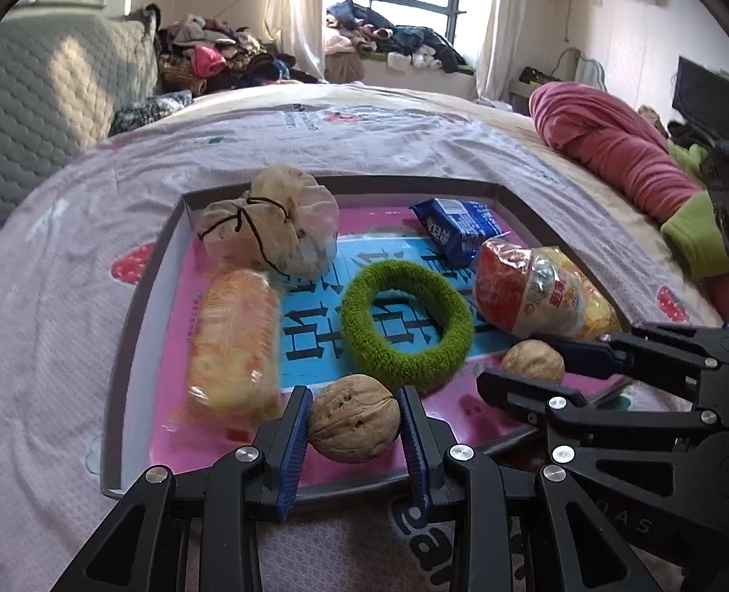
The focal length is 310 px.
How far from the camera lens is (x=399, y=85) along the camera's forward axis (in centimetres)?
216.6

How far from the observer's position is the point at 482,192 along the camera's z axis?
282 millimetres

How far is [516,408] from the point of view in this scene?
0.111 m

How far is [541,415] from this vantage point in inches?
3.93

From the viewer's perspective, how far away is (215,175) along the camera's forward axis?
28.9cm

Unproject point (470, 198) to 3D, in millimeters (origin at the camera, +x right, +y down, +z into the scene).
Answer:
(104, -97, 282)

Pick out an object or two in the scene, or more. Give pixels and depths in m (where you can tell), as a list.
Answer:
- walnut [352,417]: 0.096 m
- pink strawberry-print cover [52,293]
- shallow grey-rimmed tray [127,322]: 0.125 m
- green fuzzy ring [408,317]
- rolled red blanket [607,141]
- biscuit pack [235,342]: 0.125 m

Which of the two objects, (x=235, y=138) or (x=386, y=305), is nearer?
(x=386, y=305)

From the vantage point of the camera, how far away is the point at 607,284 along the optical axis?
9.13 inches

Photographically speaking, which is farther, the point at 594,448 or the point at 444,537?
the point at 444,537

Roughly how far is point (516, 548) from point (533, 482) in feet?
0.219

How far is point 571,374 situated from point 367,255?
0.524 ft

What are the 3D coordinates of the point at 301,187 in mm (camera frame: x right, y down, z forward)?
(-42, -74, 199)

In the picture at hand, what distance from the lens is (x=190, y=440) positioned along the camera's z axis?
112 mm

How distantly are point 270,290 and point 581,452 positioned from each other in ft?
0.489

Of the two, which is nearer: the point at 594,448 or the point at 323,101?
the point at 594,448

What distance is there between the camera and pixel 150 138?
42.7 cm

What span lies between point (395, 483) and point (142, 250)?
247mm
